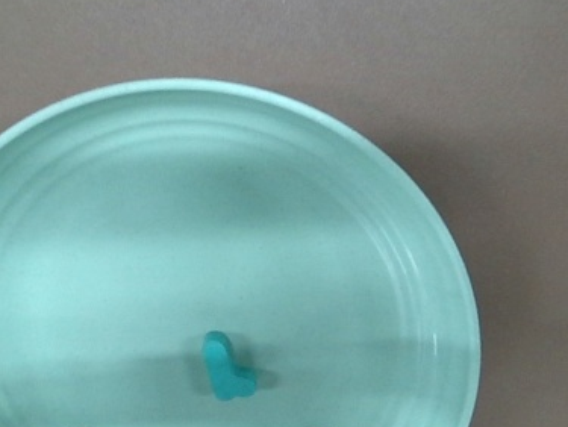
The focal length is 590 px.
1. Which lies at a shorter distance from the camera: pixel (518, 386) or pixel (31, 153)? Use a full sentence.
The nearer to the camera, of pixel (518, 386) and pixel (31, 153), is pixel (31, 153).
2. From the camera's point of view, is pixel (244, 82) or pixel (520, 370) farther away? Use a full sentence.
As for pixel (520, 370) and pixel (244, 82), the farther away is pixel (520, 370).
3. How far away does pixel (177, 259) sit from the point where this was shot? No need to be exact. Use a full sentence.
The distance from the camera to pixel (177, 259) is 0.21 metres.
4. How far into the scene is pixel (155, 71), counting from the camera? No need to be exact. Use a full sentence.
Pixel (155, 71) lies at roughly 0.20 metres from the camera.
5. Estimate the camera's range to pixel (306, 68). No need to be exact. Use a full sentence.
From the lens, pixel (306, 68) is about 0.20 metres away.
6. Measure the straight-line distance from pixel (155, 71) to pixel (244, 82). No need to be exact. Use a full sentence.
As the crow flies, pixel (155, 71) to pixel (244, 82) is 0.03 metres.
